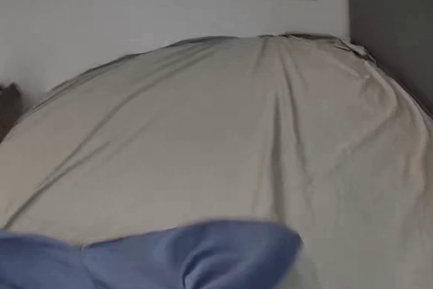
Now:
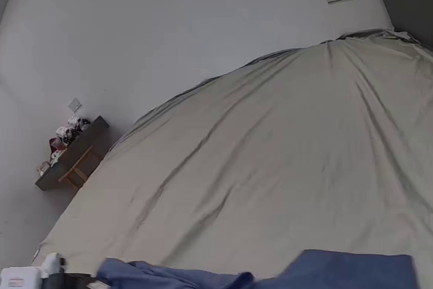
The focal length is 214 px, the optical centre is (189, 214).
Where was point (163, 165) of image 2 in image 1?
[43, 161]
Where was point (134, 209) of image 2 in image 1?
[9, 215]
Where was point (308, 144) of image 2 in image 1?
[181, 171]
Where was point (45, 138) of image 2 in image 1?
out of view
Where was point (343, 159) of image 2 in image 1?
[214, 202]
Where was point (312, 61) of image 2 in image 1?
[239, 54]
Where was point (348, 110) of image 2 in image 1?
[249, 129]
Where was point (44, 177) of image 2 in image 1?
out of view
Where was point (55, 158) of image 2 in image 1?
out of view
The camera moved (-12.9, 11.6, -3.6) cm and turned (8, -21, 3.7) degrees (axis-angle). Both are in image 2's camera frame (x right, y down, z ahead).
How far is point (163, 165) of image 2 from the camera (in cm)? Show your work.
Same point in image 1: (43, 161)
Lens distortion: too large to triangulate
Depth by eye ≈ 70.0 cm
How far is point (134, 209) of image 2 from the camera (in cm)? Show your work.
Same point in image 1: (9, 215)
Lens distortion: too large to triangulate
Depth by eye ≈ 61.0 cm
